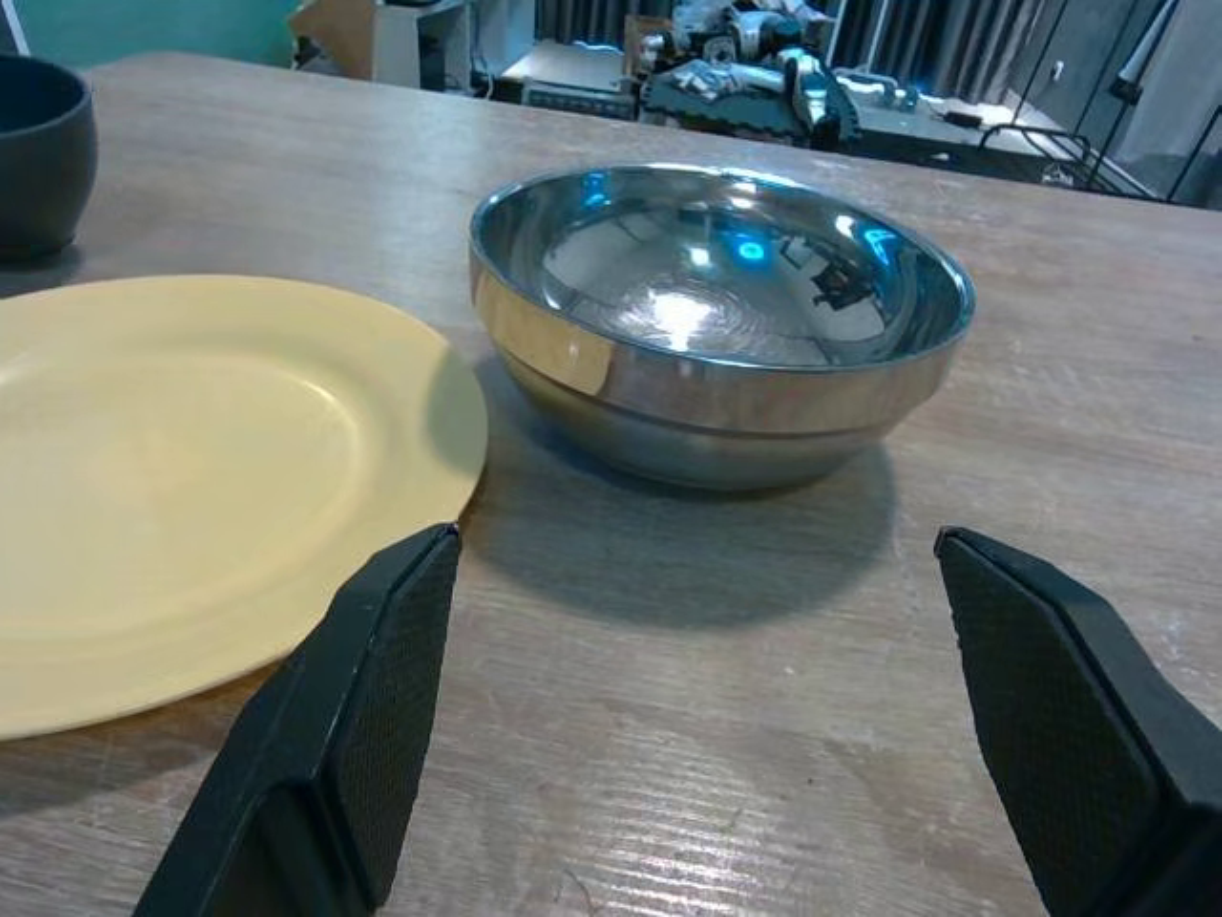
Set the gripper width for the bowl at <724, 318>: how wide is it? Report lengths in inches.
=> 5.6 in.
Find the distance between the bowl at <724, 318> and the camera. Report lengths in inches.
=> 11.8 in.
